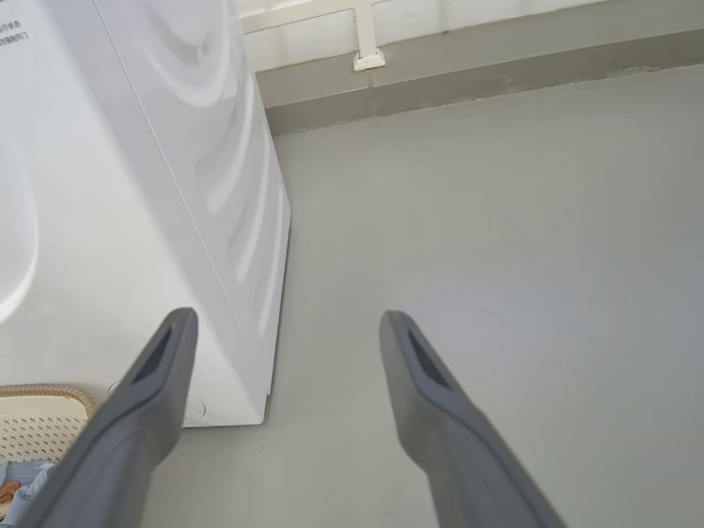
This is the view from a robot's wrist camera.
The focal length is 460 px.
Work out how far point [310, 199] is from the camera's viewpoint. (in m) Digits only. 0.861
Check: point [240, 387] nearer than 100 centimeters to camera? Yes
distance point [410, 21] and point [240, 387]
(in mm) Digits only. 1003
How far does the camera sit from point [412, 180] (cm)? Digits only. 85.7
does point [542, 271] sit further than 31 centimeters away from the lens Yes
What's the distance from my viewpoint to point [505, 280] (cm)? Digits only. 65.5
